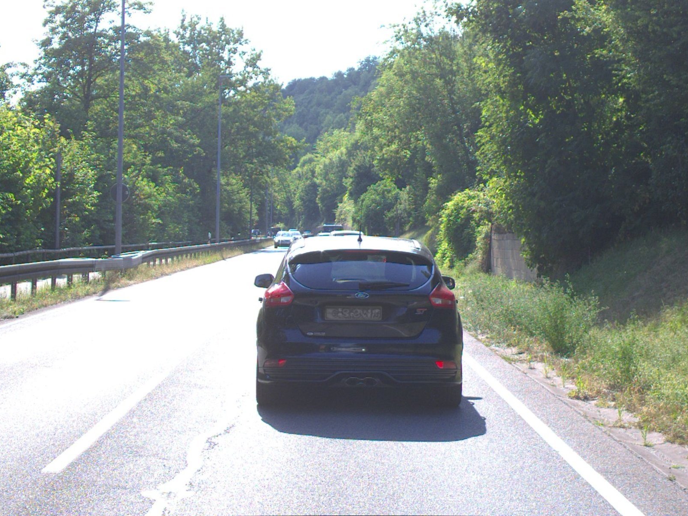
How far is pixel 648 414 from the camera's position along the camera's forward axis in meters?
12.0

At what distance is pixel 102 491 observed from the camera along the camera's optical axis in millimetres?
8494

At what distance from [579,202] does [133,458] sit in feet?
66.4

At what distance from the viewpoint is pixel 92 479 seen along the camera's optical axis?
8.95m

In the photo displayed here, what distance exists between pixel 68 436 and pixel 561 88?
61.5ft

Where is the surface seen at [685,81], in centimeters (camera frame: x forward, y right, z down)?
(2110, 490, -251)

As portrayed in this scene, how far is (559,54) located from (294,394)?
1723 cm

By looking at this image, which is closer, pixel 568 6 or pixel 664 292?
pixel 664 292

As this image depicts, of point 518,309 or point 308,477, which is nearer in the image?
point 308,477

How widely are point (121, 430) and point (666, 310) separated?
11222 millimetres

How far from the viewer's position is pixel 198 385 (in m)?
14.3

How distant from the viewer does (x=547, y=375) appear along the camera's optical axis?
15889 millimetres

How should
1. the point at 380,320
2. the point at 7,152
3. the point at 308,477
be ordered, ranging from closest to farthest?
1. the point at 308,477
2. the point at 380,320
3. the point at 7,152

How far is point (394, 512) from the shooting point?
26.1 ft

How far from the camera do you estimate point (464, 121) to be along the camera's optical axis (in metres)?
67.5

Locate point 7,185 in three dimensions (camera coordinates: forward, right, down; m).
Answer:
(38.34, -8.74, -1.86)

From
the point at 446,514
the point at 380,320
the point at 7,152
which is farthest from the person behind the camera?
the point at 7,152

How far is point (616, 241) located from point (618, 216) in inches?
51.5

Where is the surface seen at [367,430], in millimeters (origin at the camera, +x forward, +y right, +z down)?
(11243, 177, 1307)

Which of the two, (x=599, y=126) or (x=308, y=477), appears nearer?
(x=308, y=477)

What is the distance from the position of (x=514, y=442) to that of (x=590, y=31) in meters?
18.7

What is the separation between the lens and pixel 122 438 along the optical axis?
430 inches

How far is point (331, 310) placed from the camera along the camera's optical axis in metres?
11.9
